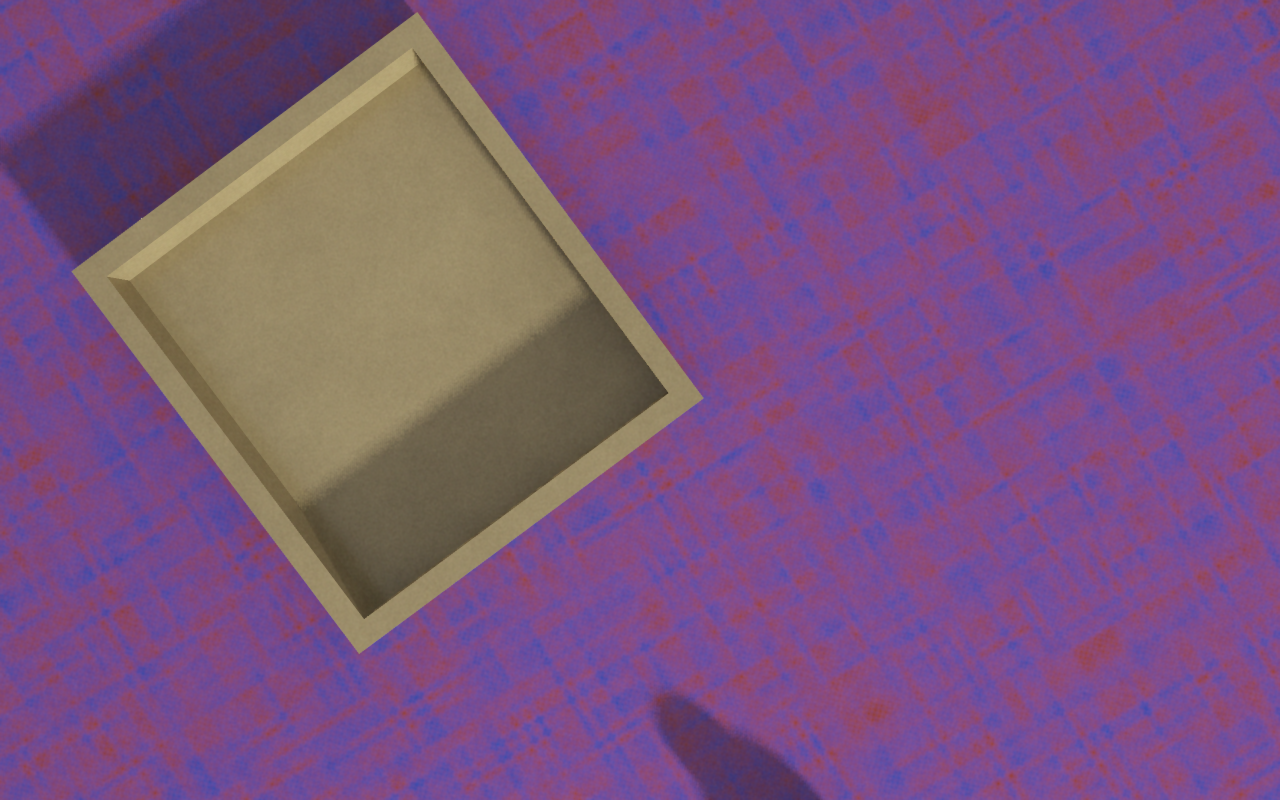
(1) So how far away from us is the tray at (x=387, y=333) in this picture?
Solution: 32.1 cm
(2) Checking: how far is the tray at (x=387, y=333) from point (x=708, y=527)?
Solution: 9.3 cm
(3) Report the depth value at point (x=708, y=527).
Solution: 32.5 cm
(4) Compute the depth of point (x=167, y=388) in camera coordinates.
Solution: 30.7 cm
